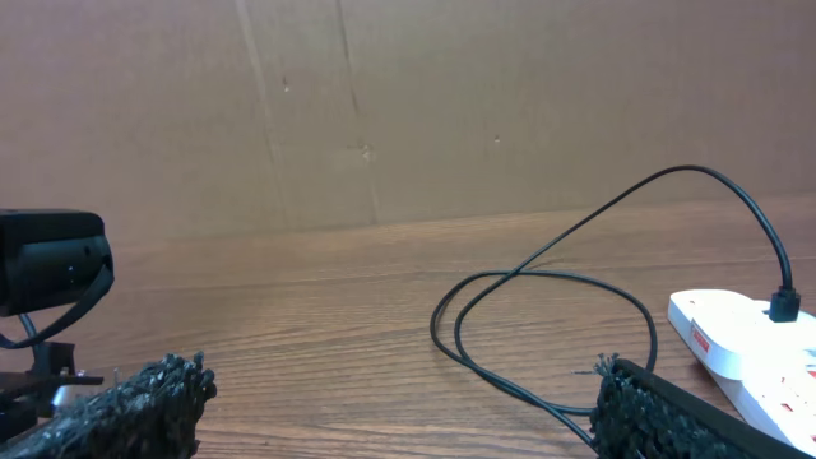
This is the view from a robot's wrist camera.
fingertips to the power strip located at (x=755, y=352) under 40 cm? Yes
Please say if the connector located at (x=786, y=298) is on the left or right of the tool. Right, judging by the image.
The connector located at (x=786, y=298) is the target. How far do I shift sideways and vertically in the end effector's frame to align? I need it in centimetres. Shift 24 cm right and 8 cm down.
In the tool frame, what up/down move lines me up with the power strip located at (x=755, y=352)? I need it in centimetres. The gripper should go 11 cm down.
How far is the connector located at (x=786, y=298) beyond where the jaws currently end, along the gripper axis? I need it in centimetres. 15 cm or so.
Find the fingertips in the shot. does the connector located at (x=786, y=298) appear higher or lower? In the shot, the connector located at (x=786, y=298) appears higher than the fingertips.
